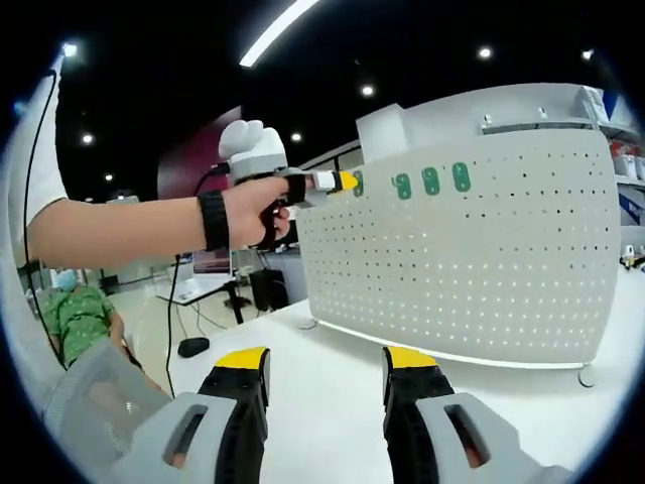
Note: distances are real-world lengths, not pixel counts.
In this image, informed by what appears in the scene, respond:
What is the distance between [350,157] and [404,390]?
13.948ft

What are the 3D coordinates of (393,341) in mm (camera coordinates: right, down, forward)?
(143, 194, 403)

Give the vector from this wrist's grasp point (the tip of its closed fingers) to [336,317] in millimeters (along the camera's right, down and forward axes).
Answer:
(15, 117, 396)

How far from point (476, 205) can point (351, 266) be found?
0.283 metres

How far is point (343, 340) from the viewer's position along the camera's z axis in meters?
0.467

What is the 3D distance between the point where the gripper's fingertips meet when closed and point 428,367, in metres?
0.062

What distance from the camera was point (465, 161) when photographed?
247mm

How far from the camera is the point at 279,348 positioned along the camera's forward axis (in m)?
0.460

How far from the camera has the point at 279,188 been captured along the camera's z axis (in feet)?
0.748

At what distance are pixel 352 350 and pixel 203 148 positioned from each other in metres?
0.872

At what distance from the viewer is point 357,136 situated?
356.1 centimetres

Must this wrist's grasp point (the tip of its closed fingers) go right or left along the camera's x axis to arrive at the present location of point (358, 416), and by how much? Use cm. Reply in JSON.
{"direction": "right", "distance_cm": 3.5}

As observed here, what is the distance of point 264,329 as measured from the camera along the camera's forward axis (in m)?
0.574

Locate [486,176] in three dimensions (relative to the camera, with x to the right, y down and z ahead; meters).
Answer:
(0.231, -0.104, 0.229)

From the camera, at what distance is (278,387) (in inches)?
12.49

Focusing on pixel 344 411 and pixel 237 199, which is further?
pixel 344 411

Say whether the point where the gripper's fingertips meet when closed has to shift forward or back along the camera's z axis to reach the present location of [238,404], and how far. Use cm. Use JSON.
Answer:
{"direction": "back", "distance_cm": 7.3}

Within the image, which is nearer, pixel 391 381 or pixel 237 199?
pixel 391 381

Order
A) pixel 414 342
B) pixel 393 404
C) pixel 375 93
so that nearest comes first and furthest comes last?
pixel 393 404 → pixel 414 342 → pixel 375 93

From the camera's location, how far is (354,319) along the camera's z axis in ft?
1.569

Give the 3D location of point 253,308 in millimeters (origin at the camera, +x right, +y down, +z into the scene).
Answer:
(-1084, 881, 2986)

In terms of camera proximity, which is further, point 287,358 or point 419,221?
point 287,358

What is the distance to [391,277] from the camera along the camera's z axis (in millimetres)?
386

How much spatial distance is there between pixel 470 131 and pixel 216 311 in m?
4.336

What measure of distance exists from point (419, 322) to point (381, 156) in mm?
2700

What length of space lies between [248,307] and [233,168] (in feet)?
10.453

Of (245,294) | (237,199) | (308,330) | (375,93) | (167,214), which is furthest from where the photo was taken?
(245,294)
